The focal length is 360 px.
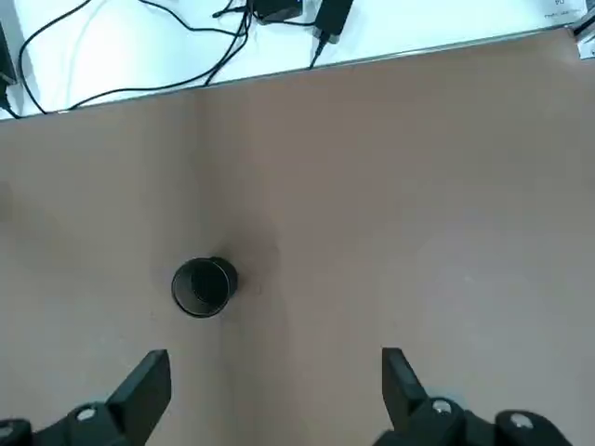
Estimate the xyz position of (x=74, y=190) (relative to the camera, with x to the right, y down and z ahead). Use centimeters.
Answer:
(-40.2, -6.1, 64.1)

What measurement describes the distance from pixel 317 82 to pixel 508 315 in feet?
1.77

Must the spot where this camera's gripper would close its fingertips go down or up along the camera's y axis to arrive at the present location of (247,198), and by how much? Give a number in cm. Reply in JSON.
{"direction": "up", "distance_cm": 10.1}

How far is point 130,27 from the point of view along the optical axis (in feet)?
2.16

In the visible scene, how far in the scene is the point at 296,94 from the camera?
651 millimetres

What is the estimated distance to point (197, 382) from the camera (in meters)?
0.63

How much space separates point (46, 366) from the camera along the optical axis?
62.6 centimetres

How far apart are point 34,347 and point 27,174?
0.31 m

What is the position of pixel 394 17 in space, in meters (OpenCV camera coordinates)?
(0.178, -0.386, 0.663)

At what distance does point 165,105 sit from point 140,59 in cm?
10.0

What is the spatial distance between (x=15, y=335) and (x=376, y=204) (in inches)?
26.62

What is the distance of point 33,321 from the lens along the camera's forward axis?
0.63 meters

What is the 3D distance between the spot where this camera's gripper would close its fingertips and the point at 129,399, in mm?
64

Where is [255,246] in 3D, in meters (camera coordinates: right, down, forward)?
(-0.077, 0.039, 0.638)

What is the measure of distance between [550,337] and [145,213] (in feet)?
2.47

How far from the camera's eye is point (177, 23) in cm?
66.0

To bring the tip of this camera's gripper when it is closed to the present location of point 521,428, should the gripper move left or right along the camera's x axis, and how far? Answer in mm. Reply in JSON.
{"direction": "right", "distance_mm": 61}

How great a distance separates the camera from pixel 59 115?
0.65 metres

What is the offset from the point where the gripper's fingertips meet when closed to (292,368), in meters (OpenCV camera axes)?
(-0.003, 0.197, 0.472)

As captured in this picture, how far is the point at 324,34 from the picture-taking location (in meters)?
0.64

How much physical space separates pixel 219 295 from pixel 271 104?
34.9cm

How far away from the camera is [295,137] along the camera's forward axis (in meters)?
0.65
